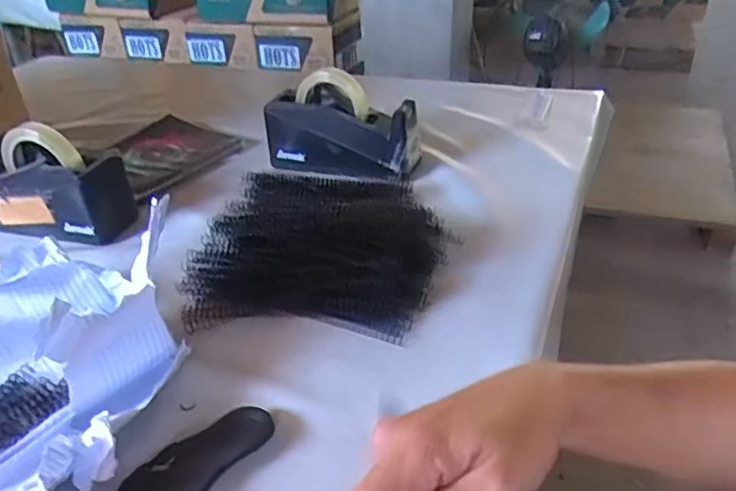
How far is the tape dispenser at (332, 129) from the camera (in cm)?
81.5
